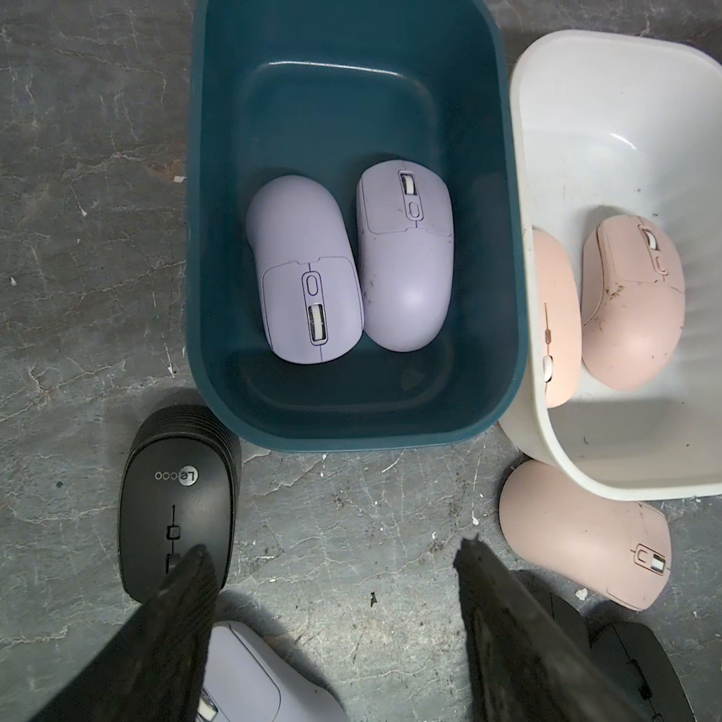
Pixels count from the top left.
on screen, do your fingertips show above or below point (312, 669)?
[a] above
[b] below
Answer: [a] above
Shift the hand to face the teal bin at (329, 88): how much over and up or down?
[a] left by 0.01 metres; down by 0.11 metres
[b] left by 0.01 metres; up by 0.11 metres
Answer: [b] left by 0.01 metres; up by 0.11 metres
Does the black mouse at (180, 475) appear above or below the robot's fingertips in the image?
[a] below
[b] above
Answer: [b] above
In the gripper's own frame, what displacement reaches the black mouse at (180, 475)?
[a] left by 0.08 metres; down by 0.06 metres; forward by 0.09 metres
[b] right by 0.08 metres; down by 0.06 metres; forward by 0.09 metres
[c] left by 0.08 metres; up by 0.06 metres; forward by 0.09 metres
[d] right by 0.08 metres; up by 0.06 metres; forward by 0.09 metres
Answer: [a] left by 0.08 metres; down by 0.06 metres; forward by 0.09 metres
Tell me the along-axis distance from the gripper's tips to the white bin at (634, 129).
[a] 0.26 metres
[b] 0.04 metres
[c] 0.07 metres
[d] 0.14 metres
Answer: [a] 0.26 metres
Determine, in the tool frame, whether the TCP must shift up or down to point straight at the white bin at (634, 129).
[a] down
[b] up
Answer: [b] up
